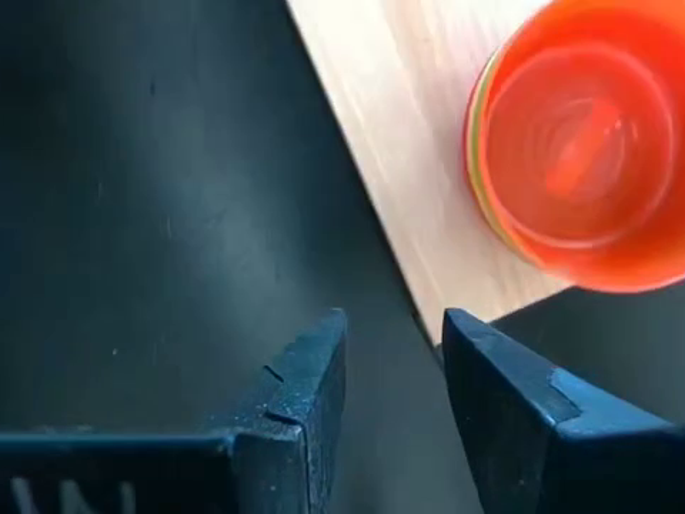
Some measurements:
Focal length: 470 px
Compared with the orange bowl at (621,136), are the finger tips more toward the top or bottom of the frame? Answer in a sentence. The finger tips are closer to the bottom edge than the orange bowl at (621,136).
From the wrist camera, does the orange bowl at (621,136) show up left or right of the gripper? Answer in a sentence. In this image, the orange bowl sits on the gripper's right.
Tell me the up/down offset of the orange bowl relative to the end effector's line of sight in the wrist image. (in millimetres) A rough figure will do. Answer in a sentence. Measured in the wrist cam image, the orange bowl's vertical distance from the end effector's aim line is 32 mm up.
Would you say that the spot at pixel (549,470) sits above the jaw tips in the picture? No.
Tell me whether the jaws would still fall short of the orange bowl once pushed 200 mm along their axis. No.
